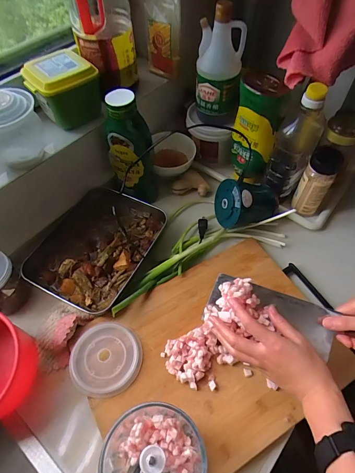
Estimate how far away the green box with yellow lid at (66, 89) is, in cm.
57.7
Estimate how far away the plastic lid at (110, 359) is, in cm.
49.4
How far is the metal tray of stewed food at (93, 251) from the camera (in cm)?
62.1
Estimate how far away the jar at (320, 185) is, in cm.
62.7
